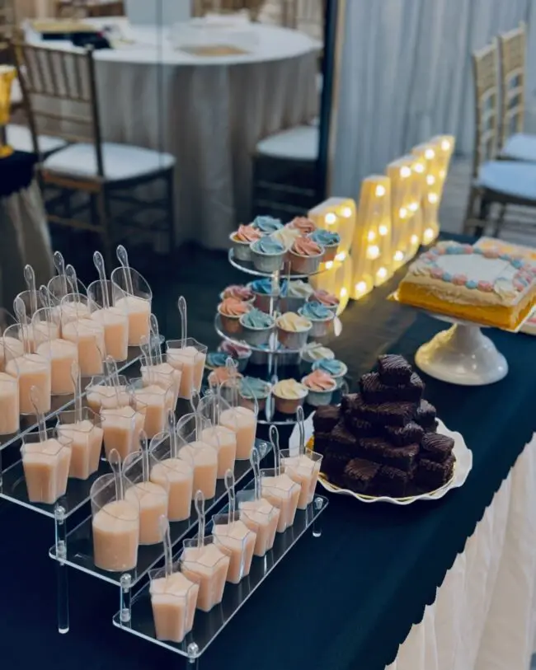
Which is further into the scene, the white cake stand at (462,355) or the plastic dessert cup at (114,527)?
The white cake stand is the more distant one.
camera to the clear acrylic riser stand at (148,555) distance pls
It's about 157 centimetres away.
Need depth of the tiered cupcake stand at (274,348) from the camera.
It's 201 centimetres away.
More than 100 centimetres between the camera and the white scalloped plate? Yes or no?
yes
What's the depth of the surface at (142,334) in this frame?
It's about 184 centimetres away.
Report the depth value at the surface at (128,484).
Maybe 158 centimetres.
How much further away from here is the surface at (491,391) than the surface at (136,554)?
Just about 63 centimetres.
